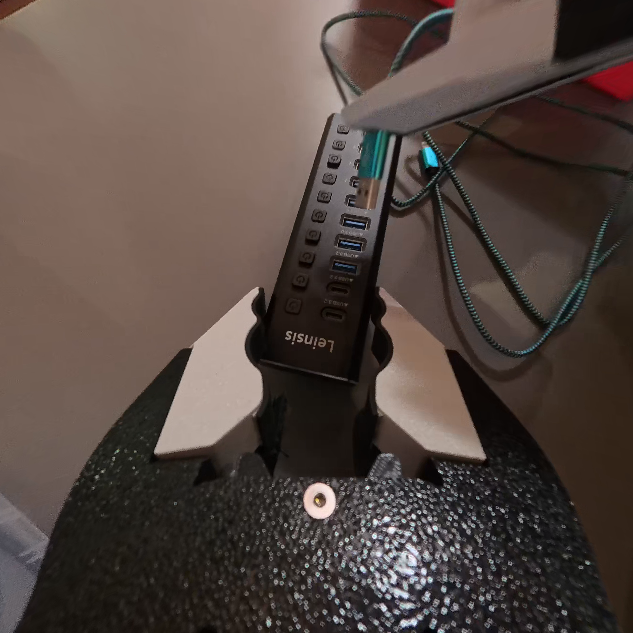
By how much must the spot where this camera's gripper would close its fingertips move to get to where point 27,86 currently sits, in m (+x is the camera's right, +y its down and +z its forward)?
(-0.212, -0.154, 0.043)

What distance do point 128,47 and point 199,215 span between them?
0.17 meters

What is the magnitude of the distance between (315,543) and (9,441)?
0.596 ft

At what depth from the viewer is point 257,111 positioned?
20.1cm

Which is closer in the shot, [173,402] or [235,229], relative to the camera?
[173,402]

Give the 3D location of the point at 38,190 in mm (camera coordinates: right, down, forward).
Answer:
(-182, -82, 173)

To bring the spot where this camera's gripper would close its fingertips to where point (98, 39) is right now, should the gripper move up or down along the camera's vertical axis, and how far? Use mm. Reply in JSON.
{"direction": "up", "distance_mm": 205}

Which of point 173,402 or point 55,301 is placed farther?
point 55,301

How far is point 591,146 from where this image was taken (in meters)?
0.21

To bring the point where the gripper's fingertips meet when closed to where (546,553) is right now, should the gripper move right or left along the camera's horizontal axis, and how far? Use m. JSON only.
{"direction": "right", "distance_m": 0.040}

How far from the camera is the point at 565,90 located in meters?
0.22

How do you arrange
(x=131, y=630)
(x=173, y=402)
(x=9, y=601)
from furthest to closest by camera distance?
1. (x=9, y=601)
2. (x=173, y=402)
3. (x=131, y=630)

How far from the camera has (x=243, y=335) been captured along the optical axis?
0.319 ft

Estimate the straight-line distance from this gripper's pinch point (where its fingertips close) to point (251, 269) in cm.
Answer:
4.6

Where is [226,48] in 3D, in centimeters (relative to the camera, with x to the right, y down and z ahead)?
(-7.4, -21.9, 21.6)

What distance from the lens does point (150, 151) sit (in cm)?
18.6

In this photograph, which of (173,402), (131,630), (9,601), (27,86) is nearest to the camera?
(131,630)

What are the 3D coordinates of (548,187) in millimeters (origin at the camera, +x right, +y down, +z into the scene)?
(171, -95, 196)

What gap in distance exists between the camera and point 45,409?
0.14m

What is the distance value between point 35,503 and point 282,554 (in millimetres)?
163

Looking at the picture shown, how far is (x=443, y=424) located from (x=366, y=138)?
0.360 ft

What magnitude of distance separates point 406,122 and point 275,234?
0.328ft

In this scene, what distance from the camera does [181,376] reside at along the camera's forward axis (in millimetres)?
80

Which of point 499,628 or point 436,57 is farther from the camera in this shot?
point 436,57

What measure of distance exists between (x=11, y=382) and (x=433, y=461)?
206 millimetres

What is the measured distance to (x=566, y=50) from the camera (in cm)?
6.2

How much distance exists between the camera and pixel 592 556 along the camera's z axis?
0.04 m
